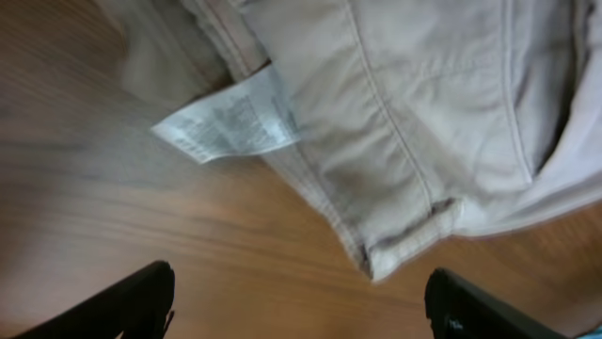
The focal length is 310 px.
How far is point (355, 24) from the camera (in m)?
0.15
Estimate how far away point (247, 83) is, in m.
0.15
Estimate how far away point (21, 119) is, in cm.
14.4
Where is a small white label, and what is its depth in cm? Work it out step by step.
Position in the image: (237, 122)
Edges: (184, 152), (287, 101)
Size in the image = √((287 − 184)² + (152 − 101)²) = 115 px
True size ≈ 6.3 cm
Depth = focal length × true size / size in the image = 310 × 6.3 / 115 = 17.0 cm
